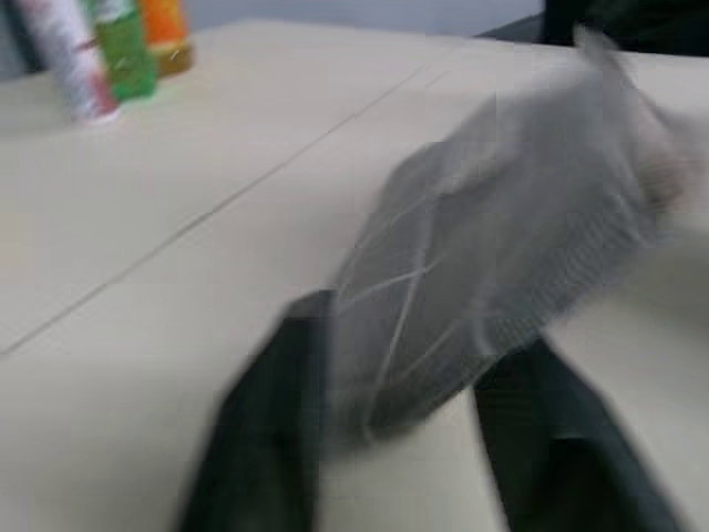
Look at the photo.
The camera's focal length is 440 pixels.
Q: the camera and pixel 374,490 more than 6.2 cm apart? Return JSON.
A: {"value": true}
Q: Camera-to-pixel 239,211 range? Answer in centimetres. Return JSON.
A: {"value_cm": 24.7}
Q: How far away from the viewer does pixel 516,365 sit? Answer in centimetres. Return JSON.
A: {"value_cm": 6.8}
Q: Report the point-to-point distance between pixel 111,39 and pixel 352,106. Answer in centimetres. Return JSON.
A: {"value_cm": 22.1}
